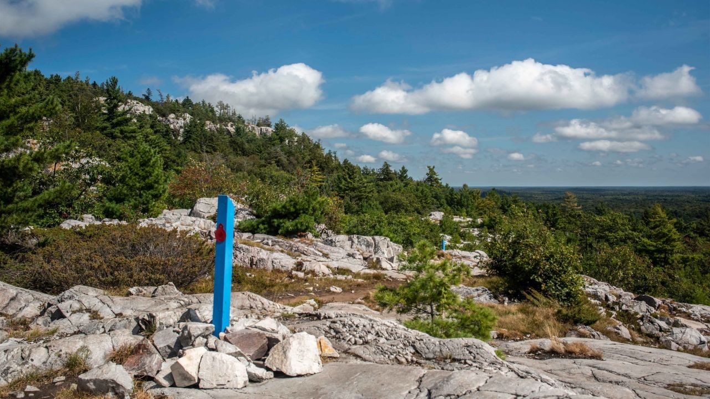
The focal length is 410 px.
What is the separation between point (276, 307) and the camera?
27.8 feet

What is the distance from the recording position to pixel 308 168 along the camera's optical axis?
6331 cm

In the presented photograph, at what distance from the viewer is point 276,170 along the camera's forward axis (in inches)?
2364

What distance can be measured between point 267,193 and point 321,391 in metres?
24.3

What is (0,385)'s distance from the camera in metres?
4.69

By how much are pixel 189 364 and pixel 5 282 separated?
7.50 m

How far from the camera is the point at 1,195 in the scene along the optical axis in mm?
12384

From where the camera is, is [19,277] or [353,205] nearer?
[19,277]

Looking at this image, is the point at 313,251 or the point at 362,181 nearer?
the point at 313,251

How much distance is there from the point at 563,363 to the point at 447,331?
176cm

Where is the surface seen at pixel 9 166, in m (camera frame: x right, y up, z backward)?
(-10.29, 0.98, -12.06)

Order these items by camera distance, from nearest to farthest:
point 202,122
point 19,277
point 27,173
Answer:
point 19,277 < point 27,173 < point 202,122

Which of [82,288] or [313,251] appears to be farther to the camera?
[313,251]

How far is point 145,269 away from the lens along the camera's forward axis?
10.2 m

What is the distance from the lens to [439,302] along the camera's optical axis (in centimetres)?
670

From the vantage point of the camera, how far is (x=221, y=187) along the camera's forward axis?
108ft

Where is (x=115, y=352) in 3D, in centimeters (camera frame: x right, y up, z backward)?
(-320, -205, -541)

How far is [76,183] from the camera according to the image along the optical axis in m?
18.4

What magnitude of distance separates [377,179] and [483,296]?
201 feet

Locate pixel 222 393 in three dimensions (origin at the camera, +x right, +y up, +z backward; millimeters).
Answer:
(-1409, -2062, -4304)

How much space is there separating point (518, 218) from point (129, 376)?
1886 cm

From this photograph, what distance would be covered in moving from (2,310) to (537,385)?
8.93 metres

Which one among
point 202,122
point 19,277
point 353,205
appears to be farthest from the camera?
point 202,122
